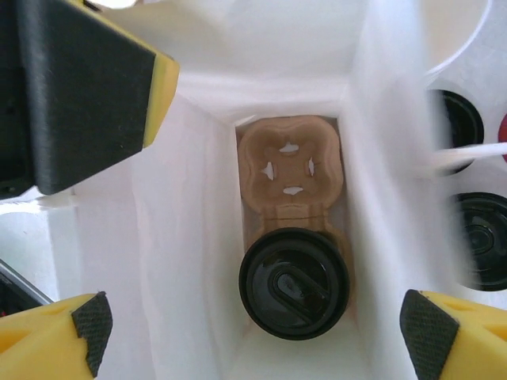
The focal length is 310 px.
Query: Relative to the paper bag at 182,261, which way is the takeout coffee at 294,283 in the photo: right or left?
Result: right
Query: Measured from the camera's view, what's the offset of the paper bag at 182,261 from the pulp tray at 290,162 in left/right, up/down and forward/back?
Result: 9.2 cm to the left, then 8.0 cm down, then 15.1 cm back
Query: Would carrying the takeout coffee at 294,283 to the pulp tray at 290,162 move it farther from the camera or closer to the camera?
Result: farther
Query: What vertical direction in the picture is the pulp tray at 290,162 from the takeout coffee at 294,283, up or down?
Result: up
